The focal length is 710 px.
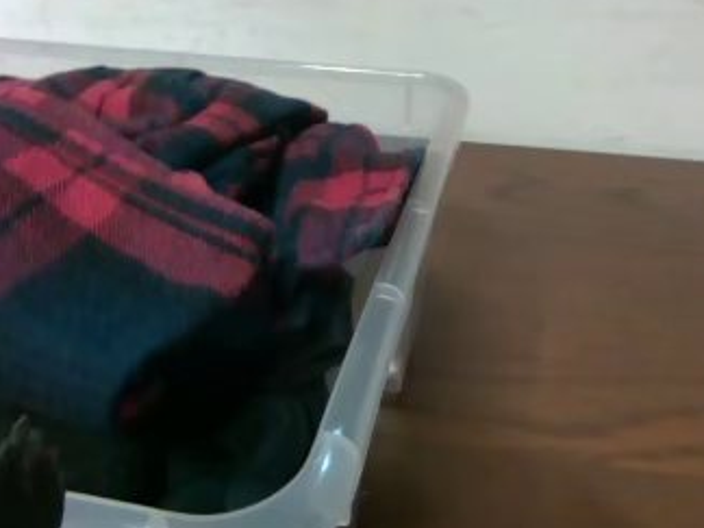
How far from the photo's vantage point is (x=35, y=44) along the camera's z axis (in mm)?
380

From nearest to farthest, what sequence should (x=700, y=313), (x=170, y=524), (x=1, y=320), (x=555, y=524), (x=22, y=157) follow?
1. (x=170, y=524)
2. (x=1, y=320)
3. (x=22, y=157)
4. (x=555, y=524)
5. (x=700, y=313)

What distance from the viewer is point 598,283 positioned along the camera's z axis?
42.8 cm

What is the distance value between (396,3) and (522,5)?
10.0cm

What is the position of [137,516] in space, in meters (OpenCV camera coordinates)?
(-0.038, 0.045, 0.132)

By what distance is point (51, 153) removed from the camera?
7.15 inches

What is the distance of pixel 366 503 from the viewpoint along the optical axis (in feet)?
0.976

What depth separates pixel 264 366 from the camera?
18.5 centimetres

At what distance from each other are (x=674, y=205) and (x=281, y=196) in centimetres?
39.4

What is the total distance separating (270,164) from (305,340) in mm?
72

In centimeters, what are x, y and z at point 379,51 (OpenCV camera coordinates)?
(2.3, -17.6, 57.7)

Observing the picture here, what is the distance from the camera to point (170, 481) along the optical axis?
0.173m

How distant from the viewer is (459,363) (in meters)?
0.368

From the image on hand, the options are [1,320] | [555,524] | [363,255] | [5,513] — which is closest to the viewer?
[5,513]

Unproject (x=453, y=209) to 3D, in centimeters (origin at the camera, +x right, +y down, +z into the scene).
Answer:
(7.4, -4.0, 50.8)

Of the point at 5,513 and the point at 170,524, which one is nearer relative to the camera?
the point at 5,513

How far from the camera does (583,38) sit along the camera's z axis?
54.1cm

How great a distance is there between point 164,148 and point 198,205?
0.137 feet

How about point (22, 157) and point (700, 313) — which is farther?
point (700, 313)

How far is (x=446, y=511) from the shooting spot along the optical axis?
0.957 ft

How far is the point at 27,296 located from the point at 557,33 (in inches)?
19.27

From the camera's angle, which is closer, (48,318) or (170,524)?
(170,524)
